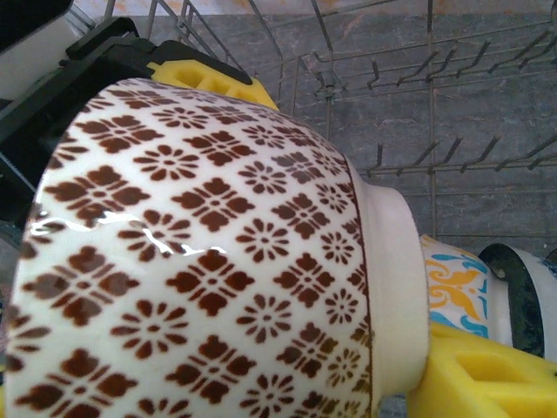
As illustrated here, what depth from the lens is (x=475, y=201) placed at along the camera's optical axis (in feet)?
1.122

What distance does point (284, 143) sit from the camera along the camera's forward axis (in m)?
0.075

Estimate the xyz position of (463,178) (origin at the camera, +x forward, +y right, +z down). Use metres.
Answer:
(0.353, 0.189, -0.029)

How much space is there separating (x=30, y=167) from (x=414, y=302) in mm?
119

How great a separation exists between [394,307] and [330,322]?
16 mm

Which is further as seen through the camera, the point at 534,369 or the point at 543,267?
the point at 543,267

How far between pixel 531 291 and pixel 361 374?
0.199 meters

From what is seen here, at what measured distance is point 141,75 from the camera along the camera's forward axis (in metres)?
0.127

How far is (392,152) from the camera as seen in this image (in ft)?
1.274

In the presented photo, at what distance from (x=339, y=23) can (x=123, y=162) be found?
48.8 cm

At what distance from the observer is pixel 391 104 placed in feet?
1.328

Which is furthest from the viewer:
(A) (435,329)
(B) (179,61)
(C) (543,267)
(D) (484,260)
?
(D) (484,260)

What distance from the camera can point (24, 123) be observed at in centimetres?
10.4

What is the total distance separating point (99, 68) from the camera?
12.6 centimetres

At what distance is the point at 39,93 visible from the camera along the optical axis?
112 mm

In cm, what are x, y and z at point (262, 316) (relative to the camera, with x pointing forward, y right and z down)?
(5.5, -0.3, 1.8)

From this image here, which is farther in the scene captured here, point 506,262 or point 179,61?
point 506,262
